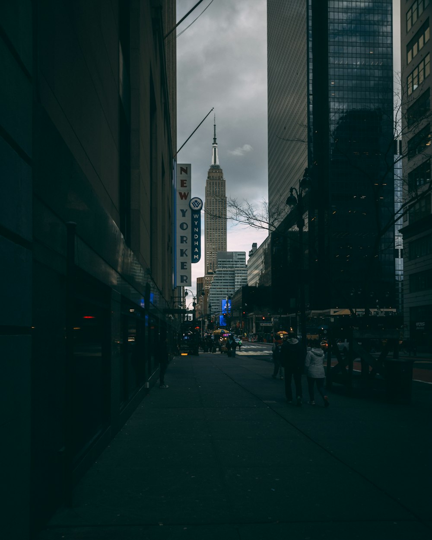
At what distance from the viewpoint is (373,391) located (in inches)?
600

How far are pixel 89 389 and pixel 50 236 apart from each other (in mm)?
3142

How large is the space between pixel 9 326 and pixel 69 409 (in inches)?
73.1

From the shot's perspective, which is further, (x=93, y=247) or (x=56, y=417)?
(x=93, y=247)

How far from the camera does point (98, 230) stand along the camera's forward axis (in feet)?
25.7

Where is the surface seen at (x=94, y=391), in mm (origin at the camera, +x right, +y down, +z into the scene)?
(-1822, 1829, 7949)

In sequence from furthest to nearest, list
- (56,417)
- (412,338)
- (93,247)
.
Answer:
1. (412,338)
2. (93,247)
3. (56,417)

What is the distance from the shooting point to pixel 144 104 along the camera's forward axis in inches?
650

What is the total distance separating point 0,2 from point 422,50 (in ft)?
179

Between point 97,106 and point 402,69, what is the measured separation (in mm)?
21722

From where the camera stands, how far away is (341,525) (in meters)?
5.11

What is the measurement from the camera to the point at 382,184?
684 inches

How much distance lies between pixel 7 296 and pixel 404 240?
58.2 metres

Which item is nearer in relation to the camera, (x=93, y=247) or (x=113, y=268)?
(x=93, y=247)

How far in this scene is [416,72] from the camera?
51406mm

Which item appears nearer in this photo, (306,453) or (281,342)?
(306,453)

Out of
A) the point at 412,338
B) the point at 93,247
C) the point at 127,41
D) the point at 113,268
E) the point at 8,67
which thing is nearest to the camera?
the point at 8,67

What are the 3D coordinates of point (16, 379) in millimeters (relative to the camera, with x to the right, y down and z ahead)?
(-1481, 808, 3918)

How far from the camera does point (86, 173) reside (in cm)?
774

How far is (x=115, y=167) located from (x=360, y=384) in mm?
9887

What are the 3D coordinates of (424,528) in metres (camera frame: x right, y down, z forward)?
(1.97, 2.46, 5.01)

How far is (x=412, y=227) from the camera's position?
53.6 m

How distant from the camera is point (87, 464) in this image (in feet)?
23.3
